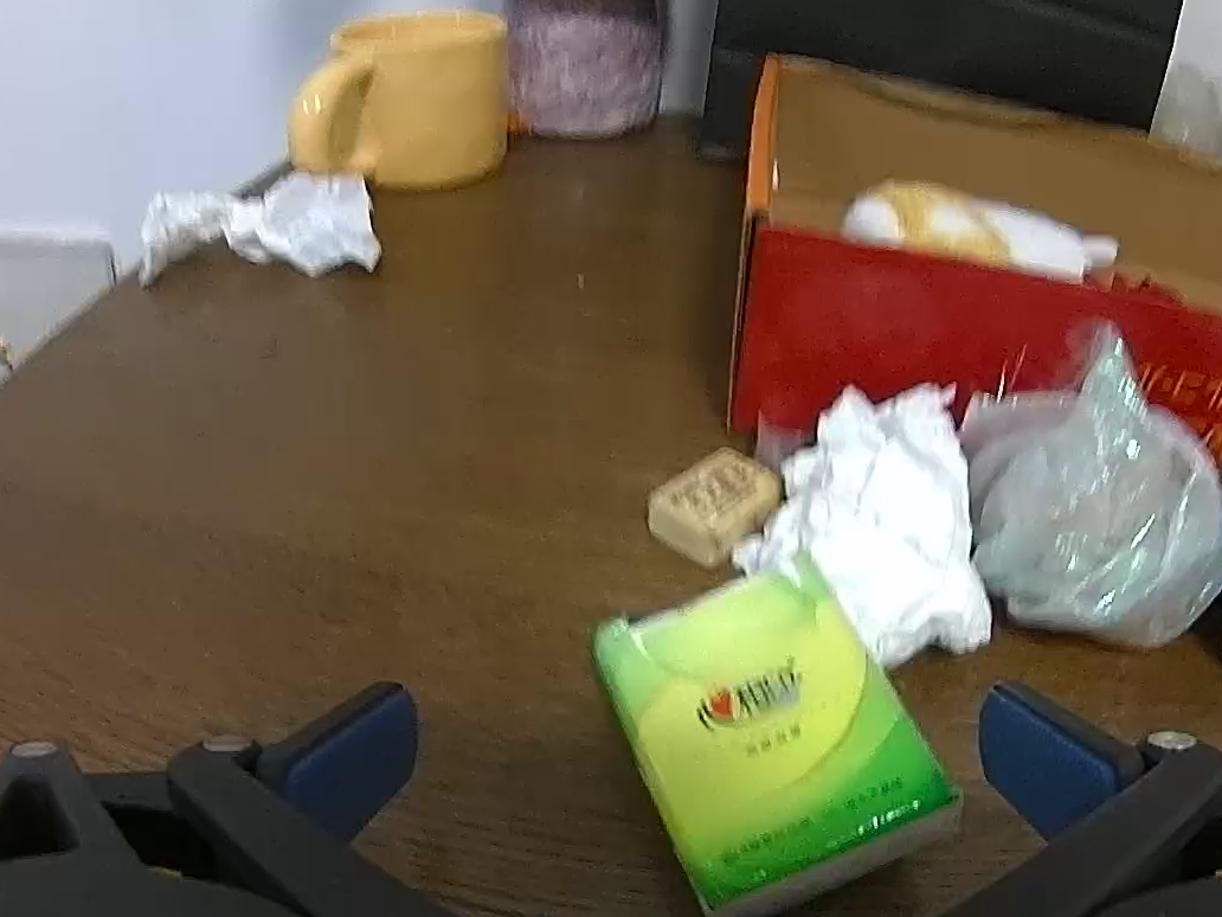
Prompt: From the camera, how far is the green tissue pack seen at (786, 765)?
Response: 0.154 meters

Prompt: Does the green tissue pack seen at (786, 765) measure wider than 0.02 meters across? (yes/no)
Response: Yes

